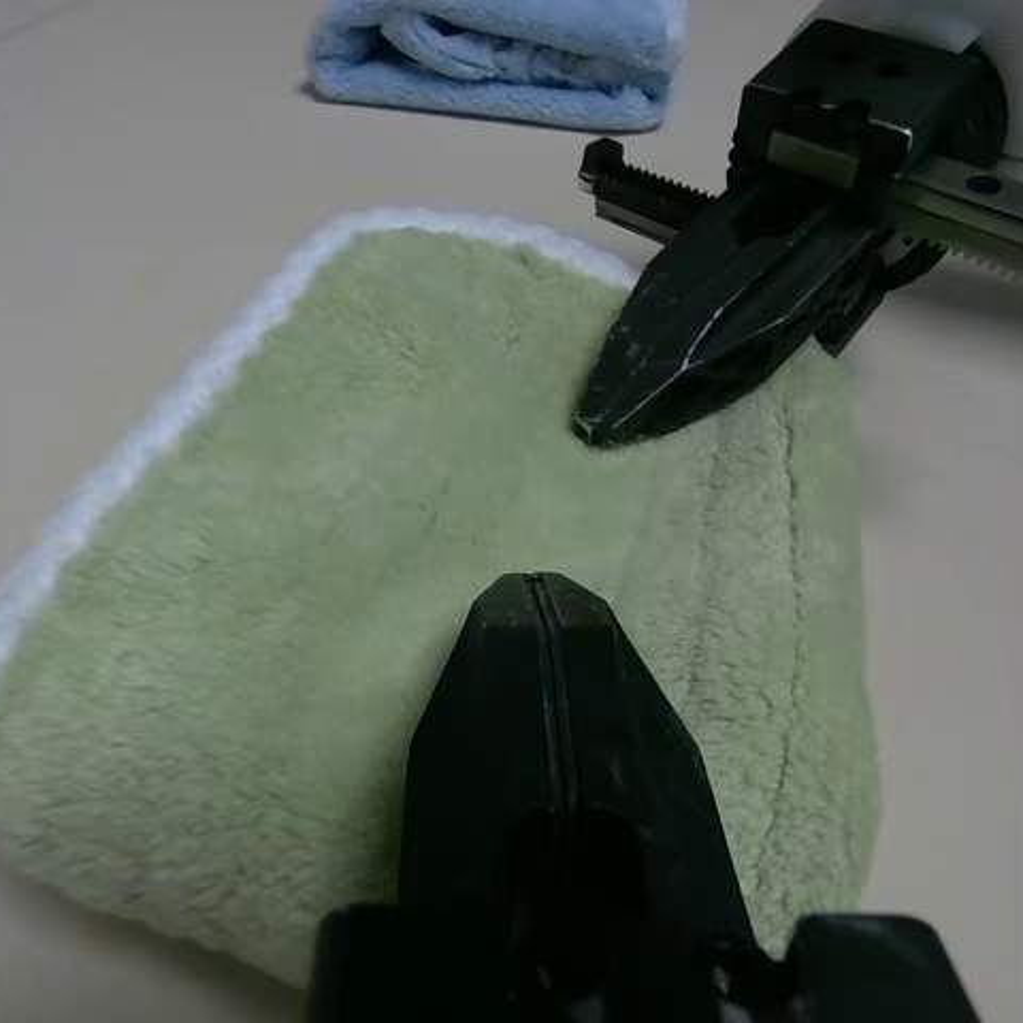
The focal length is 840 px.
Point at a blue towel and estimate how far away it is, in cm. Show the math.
Location: (587, 65)
Edge pixels: (312, 66), (674, 66)
Size in the image = 674 − 312 = 362 px
Real size ≈ 14.9 cm
Depth = focal length × real size / size in the image = 840 × 14.9 / 362 = 34.6 cm
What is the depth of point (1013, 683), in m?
0.176
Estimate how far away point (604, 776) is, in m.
0.081
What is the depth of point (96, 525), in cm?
14.7
